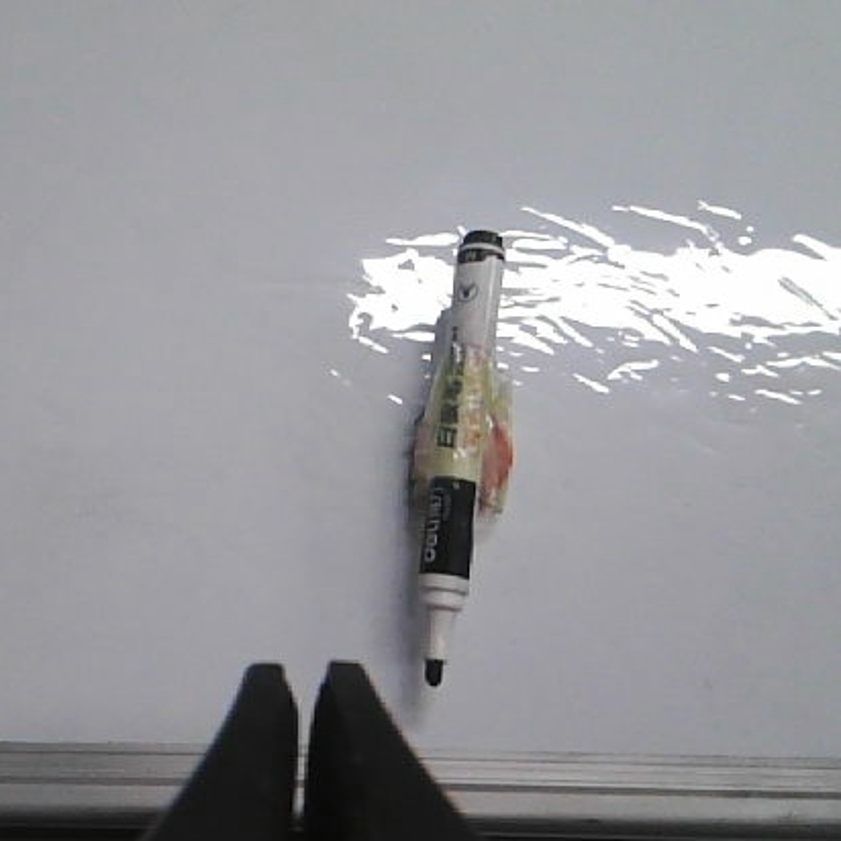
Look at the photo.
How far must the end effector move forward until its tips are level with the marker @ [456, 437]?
Something like 168 millimeters.

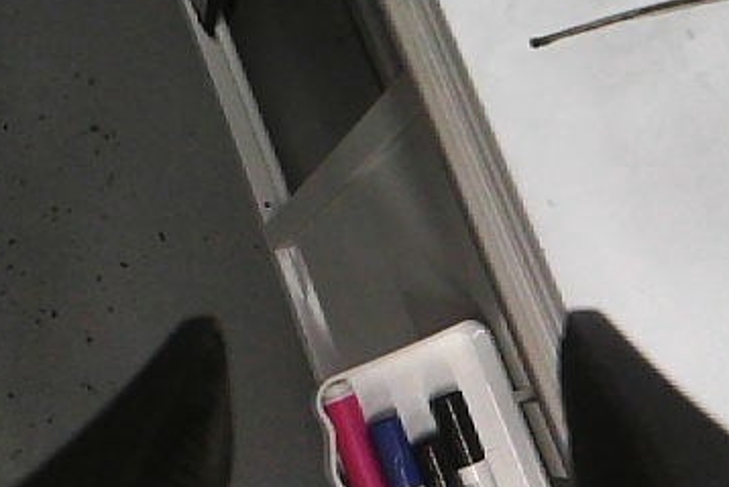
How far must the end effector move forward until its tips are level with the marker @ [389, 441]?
Something like 259 millimeters.

